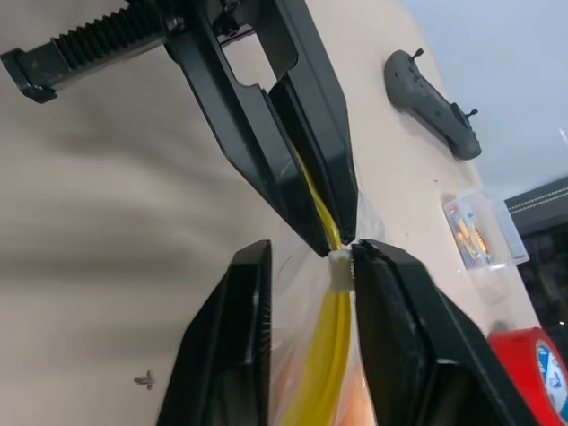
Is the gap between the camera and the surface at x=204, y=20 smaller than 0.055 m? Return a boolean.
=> false
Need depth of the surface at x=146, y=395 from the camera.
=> 14.1 cm
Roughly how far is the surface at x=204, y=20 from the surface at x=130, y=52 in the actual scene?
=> 2.6 cm
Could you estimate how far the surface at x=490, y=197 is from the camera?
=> 48.8 cm
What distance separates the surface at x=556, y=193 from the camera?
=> 70.9 cm
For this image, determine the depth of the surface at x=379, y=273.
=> 7.4 cm
